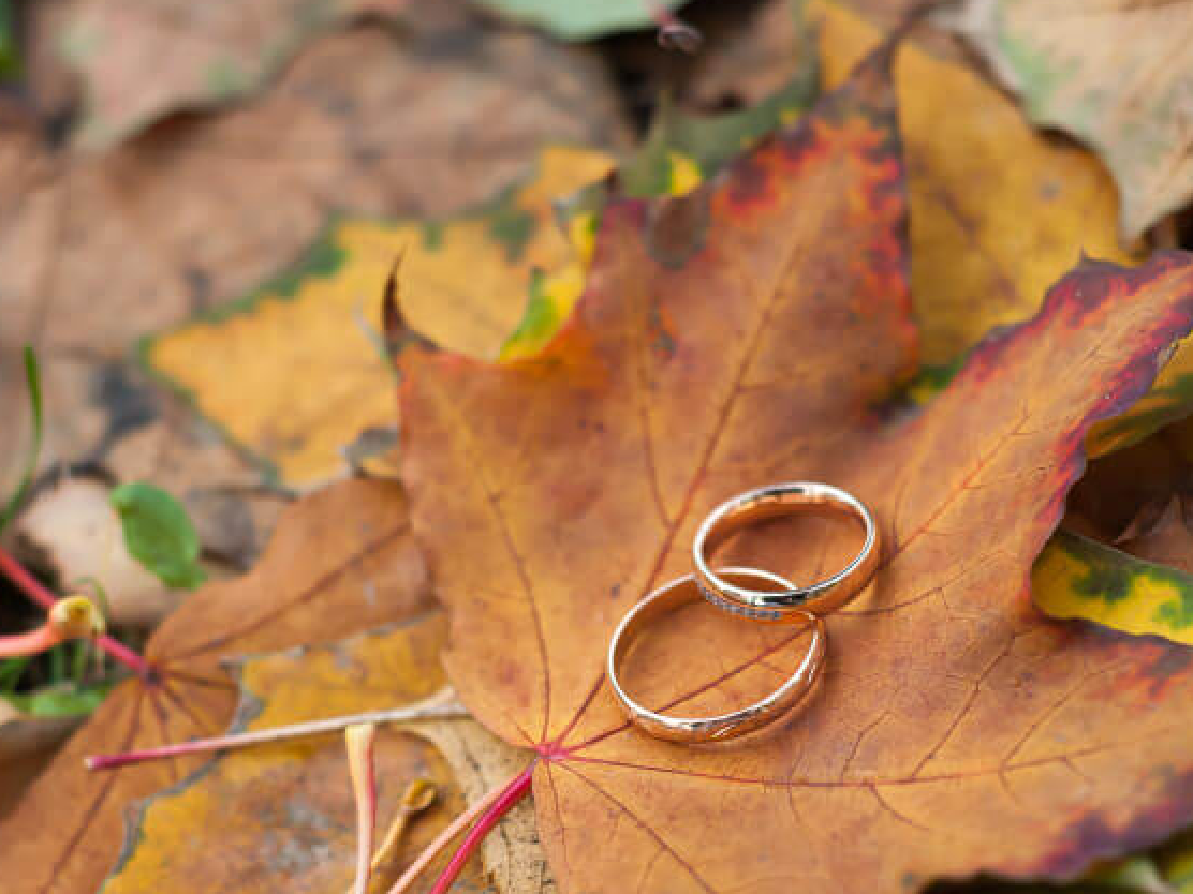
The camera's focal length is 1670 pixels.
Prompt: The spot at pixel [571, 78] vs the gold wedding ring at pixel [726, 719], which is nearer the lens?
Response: the gold wedding ring at pixel [726, 719]

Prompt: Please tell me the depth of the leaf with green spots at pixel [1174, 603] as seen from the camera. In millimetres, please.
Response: 140 mm

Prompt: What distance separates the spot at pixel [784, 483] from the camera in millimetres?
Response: 163 mm

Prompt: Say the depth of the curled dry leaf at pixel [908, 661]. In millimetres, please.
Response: 144 mm

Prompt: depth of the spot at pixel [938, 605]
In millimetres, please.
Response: 144 mm

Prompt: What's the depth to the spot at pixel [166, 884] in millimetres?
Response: 158 mm

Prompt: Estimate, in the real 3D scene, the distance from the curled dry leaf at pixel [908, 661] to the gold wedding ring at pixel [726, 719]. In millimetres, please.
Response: 16 mm

